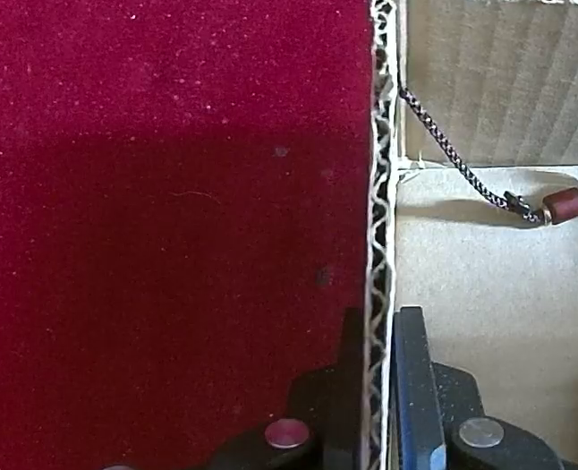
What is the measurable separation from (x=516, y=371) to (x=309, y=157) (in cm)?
7.8

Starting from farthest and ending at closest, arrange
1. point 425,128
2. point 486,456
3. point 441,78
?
1. point 425,128
2. point 441,78
3. point 486,456

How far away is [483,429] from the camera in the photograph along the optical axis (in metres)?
0.08

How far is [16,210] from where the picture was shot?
162 mm

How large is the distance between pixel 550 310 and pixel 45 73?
178 mm

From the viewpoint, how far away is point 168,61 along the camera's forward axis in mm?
170

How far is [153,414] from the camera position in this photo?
135 millimetres

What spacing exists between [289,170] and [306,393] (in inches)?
2.91

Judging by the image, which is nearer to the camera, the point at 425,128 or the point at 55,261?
the point at 425,128

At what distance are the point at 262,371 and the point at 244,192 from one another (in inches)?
1.89

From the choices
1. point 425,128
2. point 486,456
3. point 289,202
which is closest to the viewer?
point 486,456

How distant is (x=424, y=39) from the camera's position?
95 millimetres

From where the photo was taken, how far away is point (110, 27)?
0.592 ft

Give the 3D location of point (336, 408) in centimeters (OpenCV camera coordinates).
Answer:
(0.7, 2.7, 8.4)

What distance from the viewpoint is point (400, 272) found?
0.14 meters

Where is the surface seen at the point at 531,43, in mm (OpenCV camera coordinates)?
(45, -35, 91)

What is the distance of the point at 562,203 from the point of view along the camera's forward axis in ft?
0.40

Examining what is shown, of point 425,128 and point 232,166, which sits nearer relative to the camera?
point 425,128

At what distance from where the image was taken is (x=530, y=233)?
0.427 feet

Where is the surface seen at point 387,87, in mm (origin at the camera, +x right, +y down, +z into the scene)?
(14, -22, 78)

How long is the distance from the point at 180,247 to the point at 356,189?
5.0 centimetres

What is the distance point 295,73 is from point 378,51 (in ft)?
0.27

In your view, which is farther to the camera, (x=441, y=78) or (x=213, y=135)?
(x=213, y=135)
